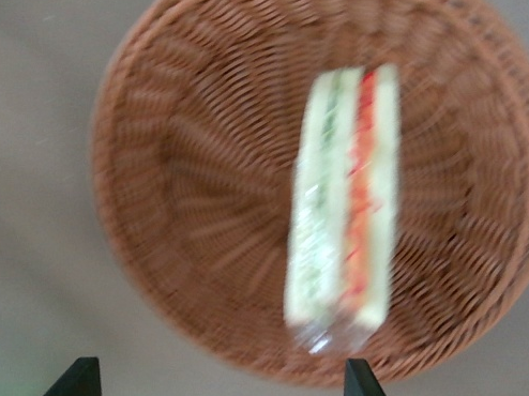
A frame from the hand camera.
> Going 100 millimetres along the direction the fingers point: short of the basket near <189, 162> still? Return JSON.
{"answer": true}
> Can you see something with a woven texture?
Yes
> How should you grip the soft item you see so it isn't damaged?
Gently, without squeezing it
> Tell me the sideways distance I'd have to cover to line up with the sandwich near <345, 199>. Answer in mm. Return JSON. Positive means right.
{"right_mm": 58}
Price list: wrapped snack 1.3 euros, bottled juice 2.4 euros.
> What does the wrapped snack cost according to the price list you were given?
1.3 euros
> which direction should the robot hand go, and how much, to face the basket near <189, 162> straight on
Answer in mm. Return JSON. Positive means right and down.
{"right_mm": -38, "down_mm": -78}
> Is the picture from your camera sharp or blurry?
Somewhat blurry
